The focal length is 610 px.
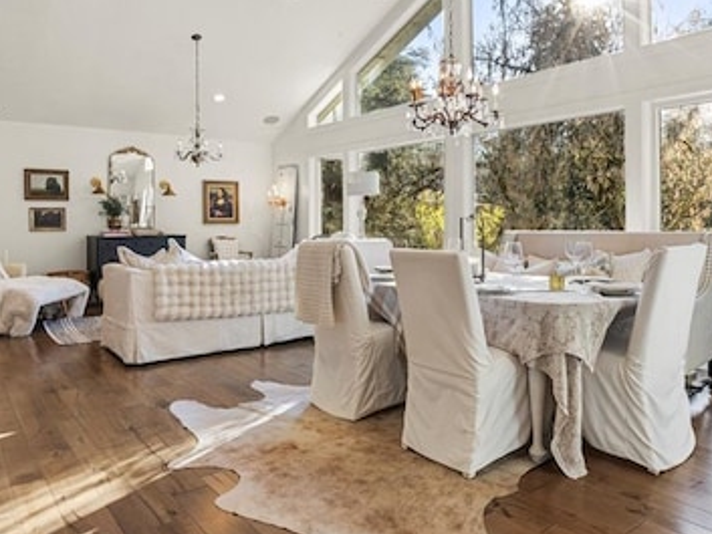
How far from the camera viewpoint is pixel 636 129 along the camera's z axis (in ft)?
16.1

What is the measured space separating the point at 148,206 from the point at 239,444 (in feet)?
23.1

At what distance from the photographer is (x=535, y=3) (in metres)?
5.81

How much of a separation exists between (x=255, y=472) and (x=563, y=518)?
51.9 inches

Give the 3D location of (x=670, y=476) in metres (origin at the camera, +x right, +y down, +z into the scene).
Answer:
(1.37, 0.91, 2.64)

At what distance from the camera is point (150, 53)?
7.55 meters

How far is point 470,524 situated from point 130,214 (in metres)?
8.14

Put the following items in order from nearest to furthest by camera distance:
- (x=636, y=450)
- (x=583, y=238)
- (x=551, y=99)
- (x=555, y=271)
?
(x=636, y=450) → (x=555, y=271) → (x=583, y=238) → (x=551, y=99)

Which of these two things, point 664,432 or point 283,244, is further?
point 283,244

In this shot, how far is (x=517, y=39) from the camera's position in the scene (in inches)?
237

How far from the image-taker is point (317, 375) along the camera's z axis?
12.2 feet

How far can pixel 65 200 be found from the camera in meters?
8.89

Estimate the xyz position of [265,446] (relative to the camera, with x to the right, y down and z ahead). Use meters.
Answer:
(-0.44, 0.88, 3.10)

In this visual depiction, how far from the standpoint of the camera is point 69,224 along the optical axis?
8945mm

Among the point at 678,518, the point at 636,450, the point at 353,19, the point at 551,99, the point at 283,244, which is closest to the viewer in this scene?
the point at 678,518

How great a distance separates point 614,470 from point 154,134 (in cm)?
847

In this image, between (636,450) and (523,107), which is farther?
(523,107)

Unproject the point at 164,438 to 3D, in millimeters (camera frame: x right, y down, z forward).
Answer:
(-982, 875, 3246)

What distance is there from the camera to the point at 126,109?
8649 mm

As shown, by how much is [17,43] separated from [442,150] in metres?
5.01

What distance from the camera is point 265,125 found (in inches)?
384

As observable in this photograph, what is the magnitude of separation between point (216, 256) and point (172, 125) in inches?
83.9

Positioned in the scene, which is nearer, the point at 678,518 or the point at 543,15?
the point at 678,518
